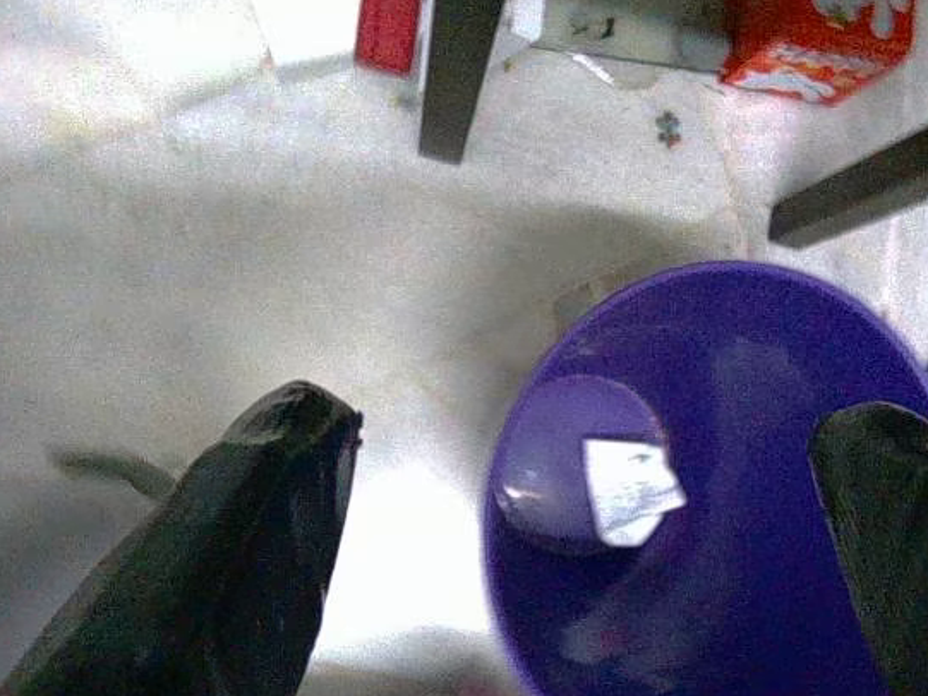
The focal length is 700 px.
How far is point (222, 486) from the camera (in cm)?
6.8
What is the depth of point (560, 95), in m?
0.604
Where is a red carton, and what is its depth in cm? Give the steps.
Pixel: (815, 30)
Endpoints: (731, 45), (913, 45)
Size in the image = 913 - 731 = 182 px
Physical size ≈ 13.9 cm
Distance from the camera = focal length * physical size / size in the image = 700 * 13.9 / 182 = 53.5 cm
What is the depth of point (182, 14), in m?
0.556
